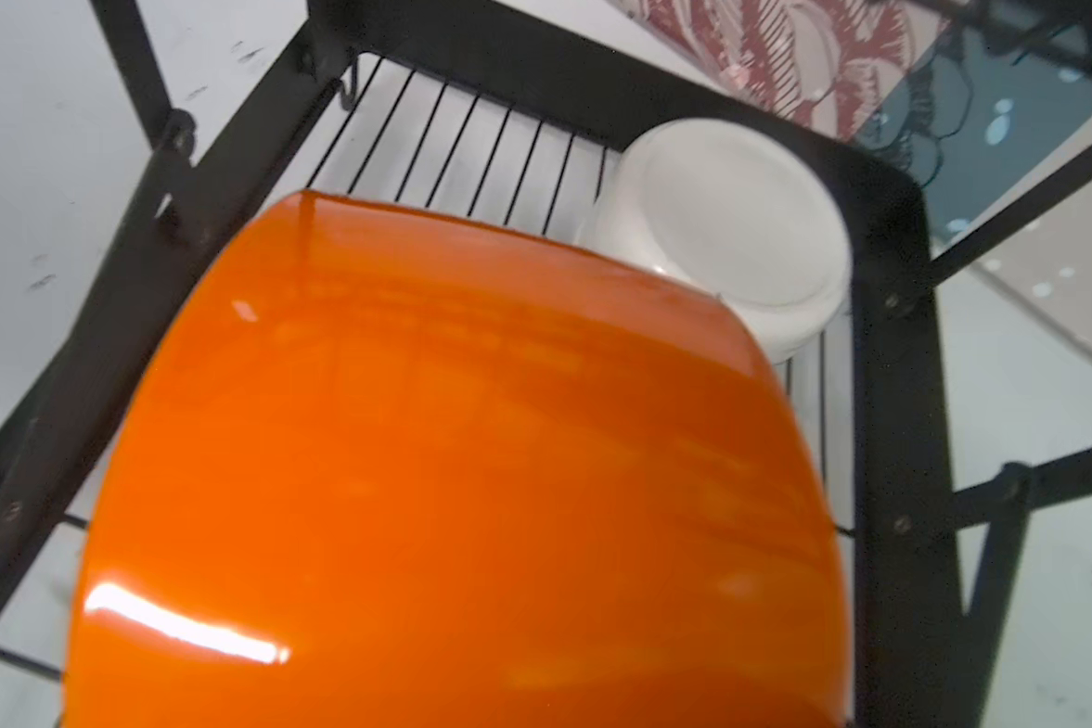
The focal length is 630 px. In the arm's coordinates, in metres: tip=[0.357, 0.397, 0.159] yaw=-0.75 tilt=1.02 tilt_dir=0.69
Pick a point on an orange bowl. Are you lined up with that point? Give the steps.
Orange bowl: pixel (456, 635)
Going straight down, the gripper lands at: (485, 676)
Offset right in the picture ≈ -0.011 m
Offset up in the picture ≈ 0.001 m
Picture right, in the arm's axes = (cos(yaw), sin(yaw)) = (cos(-0.75), sin(-0.75)) = (0.732, -0.682)
Picture up, in the arm's axes = (-sin(yaw), cos(yaw)) = (0.682, 0.732)
Move = offset right × picture right + offset up × picture up = -0.011 × (0.732, -0.682) + 0.001 × (0.682, 0.732) = (-0.007, 0.008) m
Goal = tip + move = (0.357, 0.397) + (-0.007, 0.008) = (0.350, 0.405) m
Distance to move = √((-0.007)² + 0.008²) = 0.011 m
Lined up (within 0.02 m)? 0.011 < 0.02, so yes
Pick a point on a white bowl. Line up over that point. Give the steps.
White bowl: pixel (716, 210)
Going straight down, the gripper lands at: (485, 676)
Offset right in the picture ≈ 0.106 m
Offset up in the picture ≈ 0.153 m
Picture right, in the arm's axes = (cos(yaw), sin(yaw)) = (cos(-0.75), sin(-0.75)) = (0.732, -0.682)
Picture up, in the arm's axes = (-sin(yaw), cos(yaw)) = (0.682, 0.732)
Move = offset right × picture right + offset up × picture up = 0.106 × (0.732, -0.682) + 0.153 × (0.682, 0.732) = (0.182, 0.040) m
Goal = tip + move = (0.357, 0.397) + (0.182, 0.040) = (0.539, 0.437) m
Distance to move = √(0.182² + 0.040²) = 0.186 m
Lined up before the move (within 0.02 m)? 0.186 ≥ 0.02, so no
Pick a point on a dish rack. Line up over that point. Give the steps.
Dish rack: pixel (401, 36)
Going straight down, the gripper lands at: (485, 676)
Offset right in the picture ≈ -0.020 m
Offset up in the picture ≈ 0.268 m
Picture right, in the arm's axes = (cos(yaw), sin(yaw)) = (cos(-0.75), sin(-0.75)) = (0.732, -0.682)
Picture up, in the arm's axes = (-sin(yaw), cos(yaw)) = (0.682, 0.732)
Move = offset right × picture right + offset up × picture up = -0.020 × (0.732, -0.682) + 0.268 × (0.682, 0.732) = (0.168, 0.210) m
Goal = tip + move = (0.357, 0.397) + (0.168, 0.210) = (0.525, 0.607) m
Distance to move = √(0.168² + 0.210²) = 0.269 m
Lined up before the move (within 0.02 m)? 0.269 ≥ 0.02, so no
